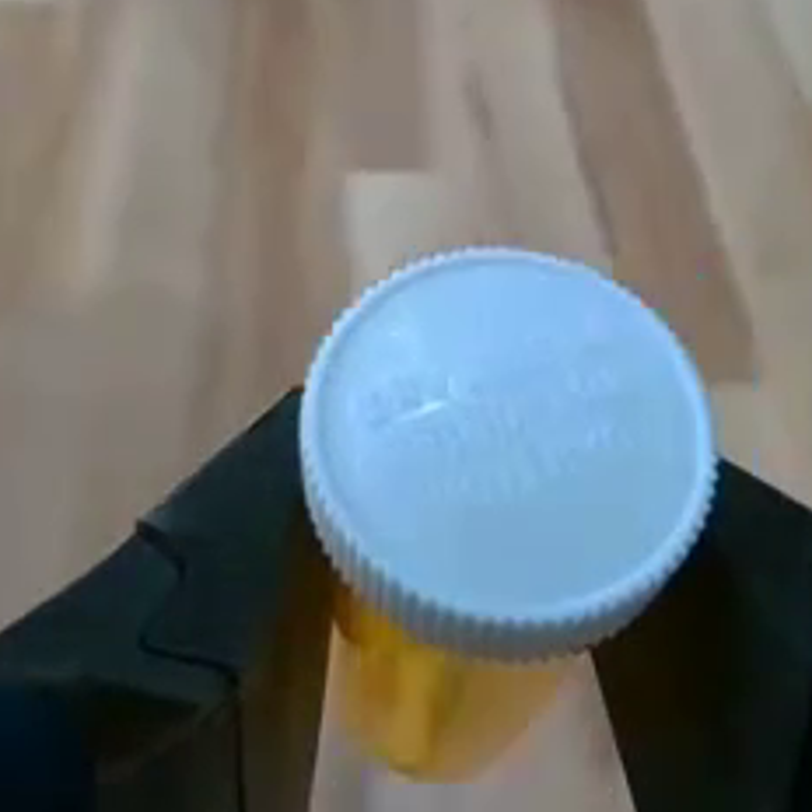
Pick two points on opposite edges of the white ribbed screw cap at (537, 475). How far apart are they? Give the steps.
Actual size ≈ 2.7 cm
Endpoints: (338, 319), (665, 576)
Size in pixels = sqrt((665 - 338)^2 + (576 - 319)^2) = 416 px
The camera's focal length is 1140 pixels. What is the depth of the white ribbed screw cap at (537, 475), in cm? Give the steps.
Depth = focal length * actual size / size in pixels = 1140 * 2.7 / 416 = 7.4 cm
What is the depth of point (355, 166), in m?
0.44
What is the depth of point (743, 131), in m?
0.45
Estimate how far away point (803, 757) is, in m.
0.06
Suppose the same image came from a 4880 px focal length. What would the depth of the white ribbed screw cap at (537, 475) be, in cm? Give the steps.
Depth = focal length * actual size / size in pixels = 4880 * 2.7 / 416 = 31.7 cm
